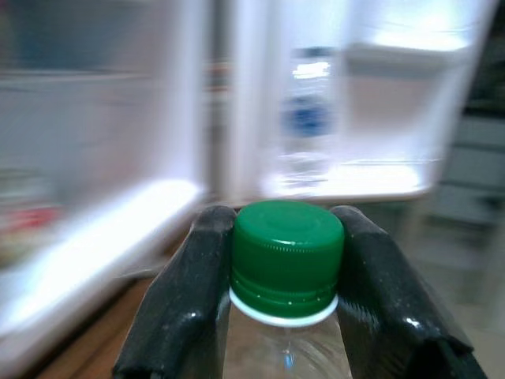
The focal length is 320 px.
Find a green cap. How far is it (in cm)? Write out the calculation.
Position in the image: (287, 257)
Opposite edges: (232, 254), (340, 264)
Apparent span = sqrt((340 - 232)^2 + (264 - 254)^2) = 108 px
Real span: about 2.5 cm
Distance = focal length * real span / apparent span = 320 * 2.5 / 108 = 7.4 cm
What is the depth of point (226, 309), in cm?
7.1
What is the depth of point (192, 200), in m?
0.53
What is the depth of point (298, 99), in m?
0.47
